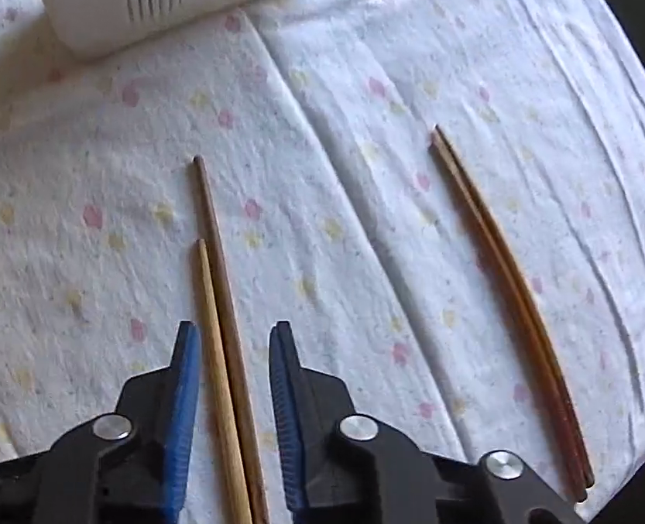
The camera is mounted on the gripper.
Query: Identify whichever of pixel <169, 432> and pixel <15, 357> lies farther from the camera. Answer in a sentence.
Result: Pixel <15, 357> is deeper.
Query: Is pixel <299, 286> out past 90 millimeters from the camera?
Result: Yes.
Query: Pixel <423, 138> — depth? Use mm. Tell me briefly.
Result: 223 millimeters or so.
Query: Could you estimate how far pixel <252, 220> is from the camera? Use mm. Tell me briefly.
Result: Around 195 millimeters.
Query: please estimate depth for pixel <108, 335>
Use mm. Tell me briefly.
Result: Estimated at 175 millimeters.
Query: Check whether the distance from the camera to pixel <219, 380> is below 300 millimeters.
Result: Yes.
